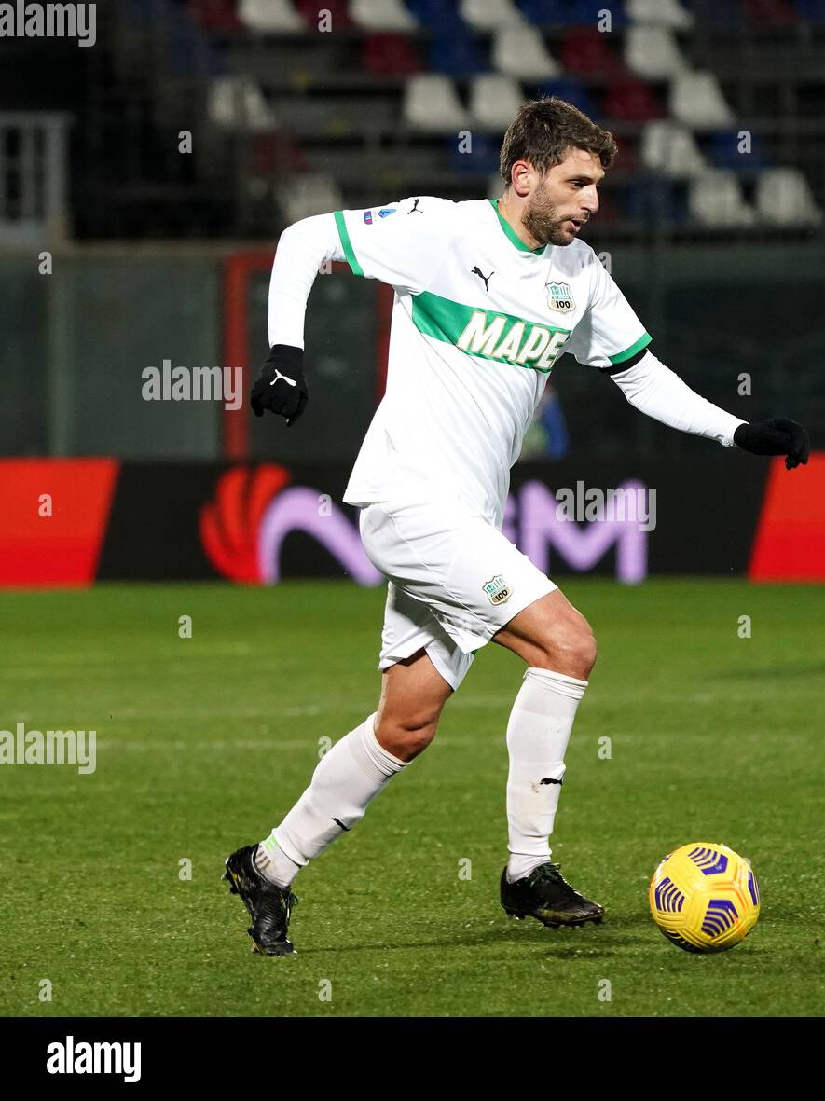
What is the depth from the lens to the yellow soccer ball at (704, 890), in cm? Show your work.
Edges: (647, 897), (760, 897)
True span across the view ≈ 27.0 cm
Span in pixels = 760 − 647 = 113 px
Focal length ≈ 2270 px
Depth = focal length × true span / span in pixels = 2270 × 27.0 / 113 = 542.4 cm
